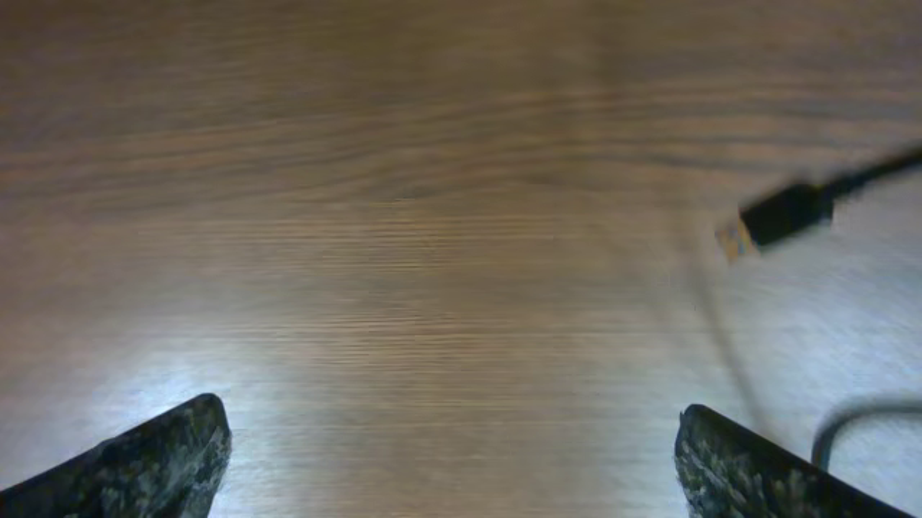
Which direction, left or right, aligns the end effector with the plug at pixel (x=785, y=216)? Going by the photo, right.
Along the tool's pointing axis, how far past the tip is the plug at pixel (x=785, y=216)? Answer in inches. Around 4.4 inches to go.
